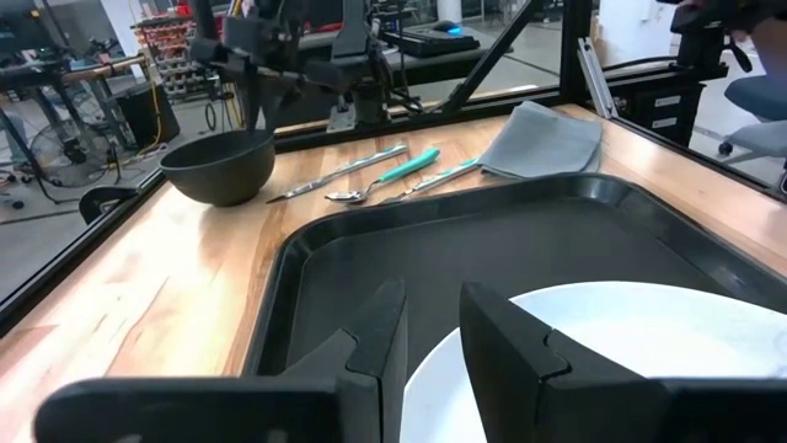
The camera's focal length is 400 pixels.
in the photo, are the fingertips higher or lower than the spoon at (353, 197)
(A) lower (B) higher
(A)

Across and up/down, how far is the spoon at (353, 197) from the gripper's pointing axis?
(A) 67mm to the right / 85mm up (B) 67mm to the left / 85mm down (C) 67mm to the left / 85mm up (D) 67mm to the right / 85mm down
(B)

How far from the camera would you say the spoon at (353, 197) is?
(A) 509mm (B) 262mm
(A)

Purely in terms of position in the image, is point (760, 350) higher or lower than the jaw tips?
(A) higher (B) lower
(B)

